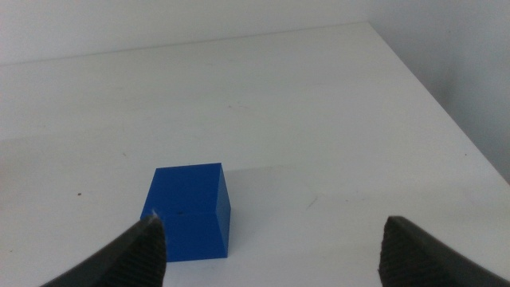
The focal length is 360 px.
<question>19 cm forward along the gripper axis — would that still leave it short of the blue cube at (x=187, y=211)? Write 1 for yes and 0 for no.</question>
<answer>0</answer>
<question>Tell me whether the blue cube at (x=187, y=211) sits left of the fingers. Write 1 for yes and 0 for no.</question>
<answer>1</answer>
